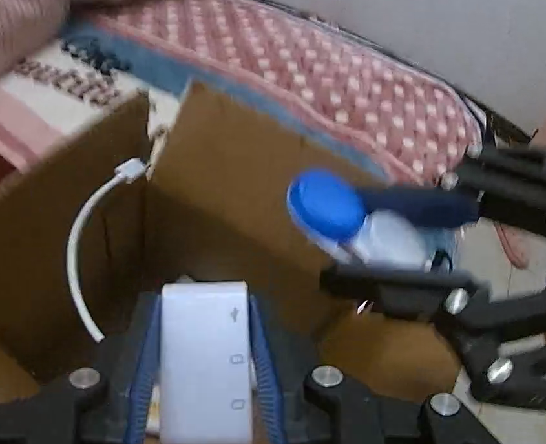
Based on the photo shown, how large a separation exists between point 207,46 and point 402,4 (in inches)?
53.83

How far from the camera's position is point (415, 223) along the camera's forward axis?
0.519 feet

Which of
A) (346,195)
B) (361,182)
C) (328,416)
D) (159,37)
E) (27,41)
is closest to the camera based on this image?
(328,416)

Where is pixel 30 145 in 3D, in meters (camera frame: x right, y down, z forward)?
(-0.269, -0.085, 0.378)

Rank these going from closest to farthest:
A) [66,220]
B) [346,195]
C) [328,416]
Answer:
[328,416]
[346,195]
[66,220]

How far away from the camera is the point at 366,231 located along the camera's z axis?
0.144m

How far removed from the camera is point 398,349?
0.621ft

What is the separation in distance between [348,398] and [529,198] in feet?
0.409

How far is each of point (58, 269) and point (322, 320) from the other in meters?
0.162

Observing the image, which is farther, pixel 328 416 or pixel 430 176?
pixel 430 176

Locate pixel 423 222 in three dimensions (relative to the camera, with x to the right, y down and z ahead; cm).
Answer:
(6.3, 0.1, 15.7)

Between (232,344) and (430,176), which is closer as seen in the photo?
(232,344)

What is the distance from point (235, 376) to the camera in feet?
0.341

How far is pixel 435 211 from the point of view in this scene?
0.153 metres

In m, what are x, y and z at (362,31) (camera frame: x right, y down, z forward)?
(0.458, -0.891, 1.707)

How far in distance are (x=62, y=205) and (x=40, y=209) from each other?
0.048 ft

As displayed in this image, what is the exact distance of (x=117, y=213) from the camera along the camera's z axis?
22.4 cm

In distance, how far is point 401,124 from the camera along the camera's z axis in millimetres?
533

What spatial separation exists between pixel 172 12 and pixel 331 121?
0.387 meters

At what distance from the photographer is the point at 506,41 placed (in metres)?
1.382

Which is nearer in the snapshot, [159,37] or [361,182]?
[361,182]

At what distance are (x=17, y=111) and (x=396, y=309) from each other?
48.7 cm

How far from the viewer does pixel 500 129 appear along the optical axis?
5.347 feet
